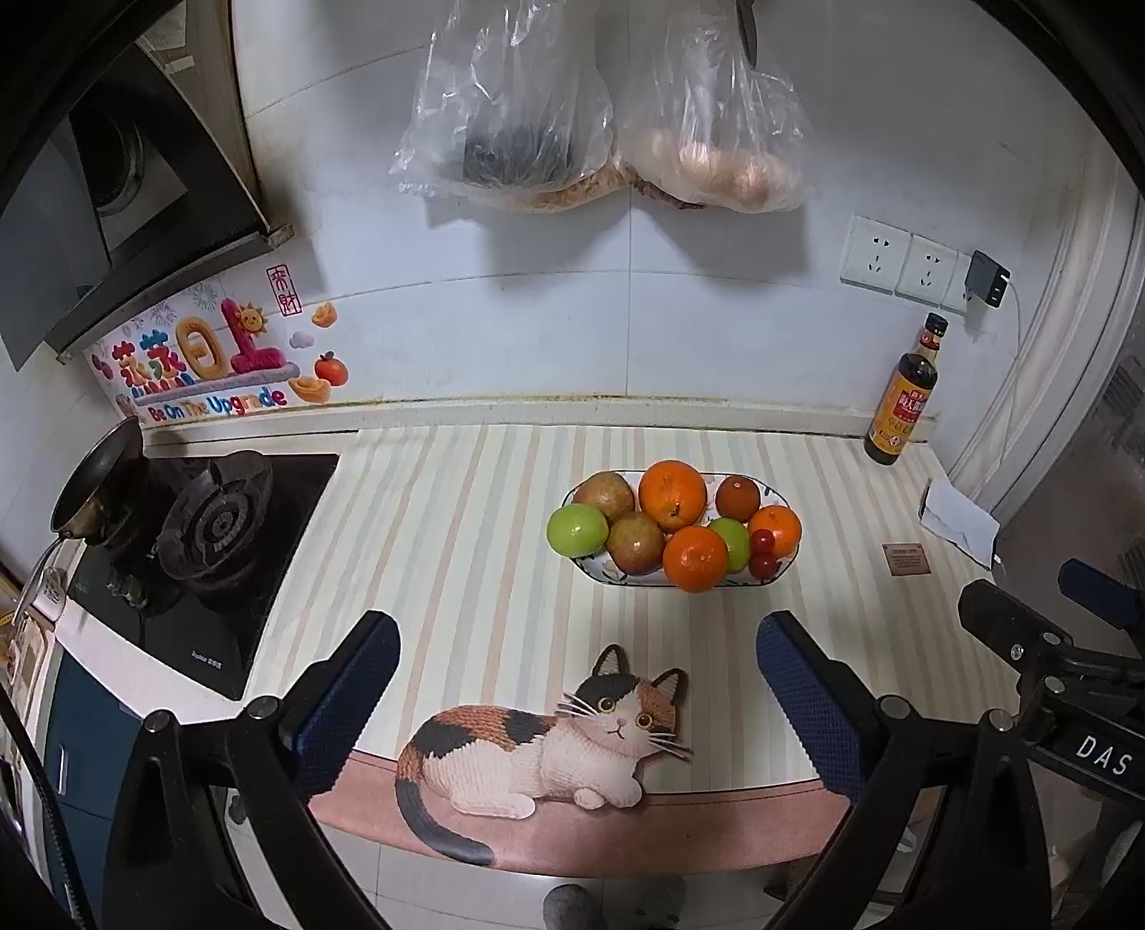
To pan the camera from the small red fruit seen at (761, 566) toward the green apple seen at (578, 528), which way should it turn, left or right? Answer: left
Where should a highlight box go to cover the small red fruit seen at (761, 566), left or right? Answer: right
